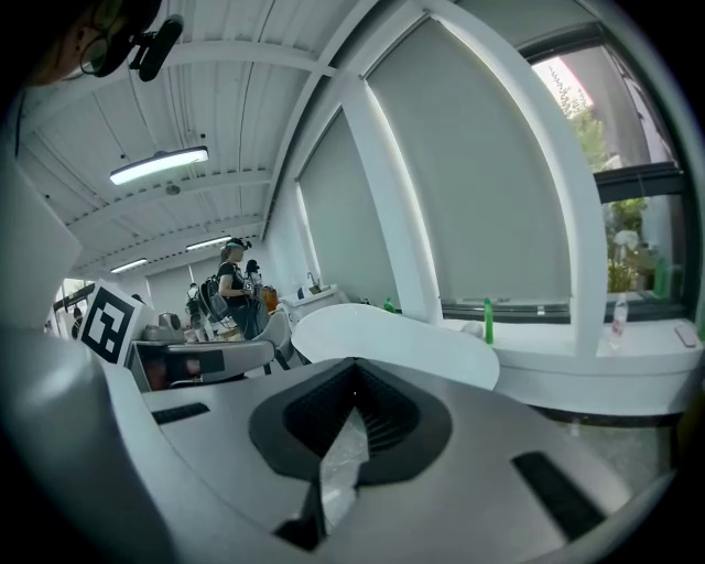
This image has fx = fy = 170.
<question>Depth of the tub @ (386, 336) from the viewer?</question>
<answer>119.4 cm</answer>
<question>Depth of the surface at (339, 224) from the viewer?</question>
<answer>166.7 cm</answer>
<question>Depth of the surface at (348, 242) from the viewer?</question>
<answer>163.4 cm</answer>
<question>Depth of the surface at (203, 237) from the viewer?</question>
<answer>295.4 cm</answer>
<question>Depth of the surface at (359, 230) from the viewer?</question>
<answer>145.6 cm</answer>
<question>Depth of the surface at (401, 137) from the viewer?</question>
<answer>88.4 cm</answer>
